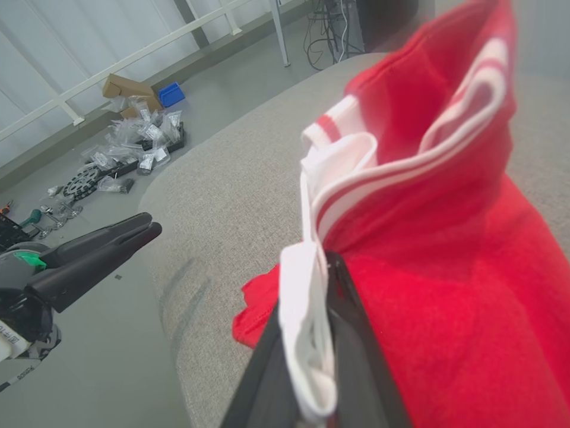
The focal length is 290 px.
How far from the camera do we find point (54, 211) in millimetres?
1193

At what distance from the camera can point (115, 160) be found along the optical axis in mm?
1270

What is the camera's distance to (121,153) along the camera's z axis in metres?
1.240

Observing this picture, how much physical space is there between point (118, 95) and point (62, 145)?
1.346 feet

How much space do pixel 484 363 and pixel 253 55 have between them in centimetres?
176.4

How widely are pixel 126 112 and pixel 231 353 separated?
4.771ft

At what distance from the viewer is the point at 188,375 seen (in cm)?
26.3

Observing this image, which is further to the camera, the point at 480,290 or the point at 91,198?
the point at 91,198

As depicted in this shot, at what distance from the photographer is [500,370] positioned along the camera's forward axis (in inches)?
5.55

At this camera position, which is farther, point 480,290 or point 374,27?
point 374,27

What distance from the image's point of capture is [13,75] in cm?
132.1

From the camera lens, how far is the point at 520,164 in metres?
0.239

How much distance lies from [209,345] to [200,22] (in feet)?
5.468

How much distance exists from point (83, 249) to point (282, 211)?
181 mm

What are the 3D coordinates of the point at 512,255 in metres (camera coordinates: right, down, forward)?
(0.151, 0.027, 0.177)

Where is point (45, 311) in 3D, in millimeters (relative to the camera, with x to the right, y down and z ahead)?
(-155, 63, 197)

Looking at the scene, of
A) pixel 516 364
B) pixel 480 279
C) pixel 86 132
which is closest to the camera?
pixel 516 364

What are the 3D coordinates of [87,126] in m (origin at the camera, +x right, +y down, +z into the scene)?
(-0.923, -0.405, 1.490)

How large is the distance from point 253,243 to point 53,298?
0.558 ft

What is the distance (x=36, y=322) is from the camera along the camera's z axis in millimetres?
192

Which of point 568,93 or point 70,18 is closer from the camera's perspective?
point 568,93

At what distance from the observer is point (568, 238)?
6.96 inches

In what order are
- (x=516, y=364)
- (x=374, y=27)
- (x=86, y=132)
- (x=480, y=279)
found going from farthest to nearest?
(x=86, y=132) → (x=374, y=27) → (x=480, y=279) → (x=516, y=364)
